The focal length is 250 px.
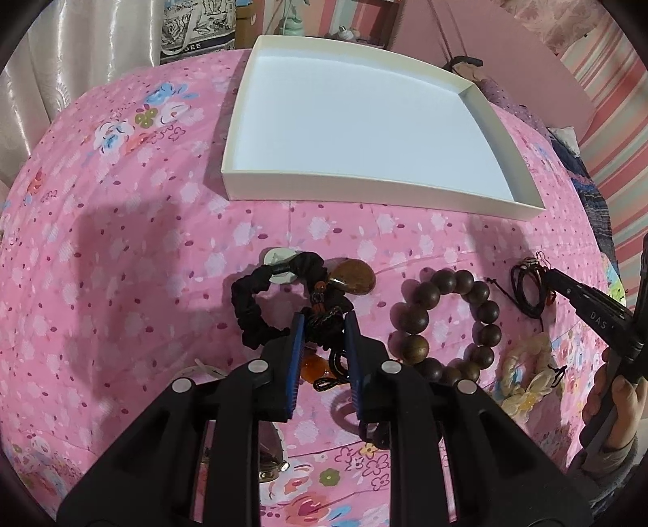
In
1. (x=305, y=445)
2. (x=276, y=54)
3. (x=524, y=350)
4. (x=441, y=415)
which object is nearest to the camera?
(x=441, y=415)

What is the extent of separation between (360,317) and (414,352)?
4.2cm

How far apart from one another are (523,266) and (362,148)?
20.1cm

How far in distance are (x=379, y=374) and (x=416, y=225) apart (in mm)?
146

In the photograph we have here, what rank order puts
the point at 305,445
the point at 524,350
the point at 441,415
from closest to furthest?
the point at 441,415, the point at 305,445, the point at 524,350

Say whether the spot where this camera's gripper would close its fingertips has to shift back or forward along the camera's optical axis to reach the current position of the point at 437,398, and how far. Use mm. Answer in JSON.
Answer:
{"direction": "back", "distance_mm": 66}

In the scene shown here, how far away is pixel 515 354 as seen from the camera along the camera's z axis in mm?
160

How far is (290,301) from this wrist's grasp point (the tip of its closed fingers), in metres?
0.033

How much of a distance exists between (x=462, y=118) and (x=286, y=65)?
0.246 m

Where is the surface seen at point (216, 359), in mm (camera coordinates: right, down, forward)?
(-65, 61, 133)

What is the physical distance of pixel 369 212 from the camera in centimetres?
18.7

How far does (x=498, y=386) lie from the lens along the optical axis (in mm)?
156

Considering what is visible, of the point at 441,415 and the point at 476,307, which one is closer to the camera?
the point at 441,415

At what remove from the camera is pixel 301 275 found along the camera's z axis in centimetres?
15.2

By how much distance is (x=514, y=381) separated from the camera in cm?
15.2

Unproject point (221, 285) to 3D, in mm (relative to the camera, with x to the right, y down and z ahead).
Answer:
(-65, 17, 149)

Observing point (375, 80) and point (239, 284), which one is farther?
point (375, 80)

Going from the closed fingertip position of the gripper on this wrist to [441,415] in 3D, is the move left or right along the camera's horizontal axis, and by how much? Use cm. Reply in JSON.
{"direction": "right", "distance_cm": 3.7}

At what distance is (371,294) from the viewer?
0.544ft

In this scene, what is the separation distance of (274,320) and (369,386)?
0.090m

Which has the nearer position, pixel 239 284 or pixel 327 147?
pixel 239 284

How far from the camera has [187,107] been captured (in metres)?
0.189

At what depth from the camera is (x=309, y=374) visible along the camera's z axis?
13.8 cm

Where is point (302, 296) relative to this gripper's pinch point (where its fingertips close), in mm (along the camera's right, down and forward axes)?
(-13, -11, 27)

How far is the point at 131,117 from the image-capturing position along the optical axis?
159mm

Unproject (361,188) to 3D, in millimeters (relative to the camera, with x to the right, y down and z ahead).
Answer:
(26, -49, 166)

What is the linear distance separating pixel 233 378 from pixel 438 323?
149mm
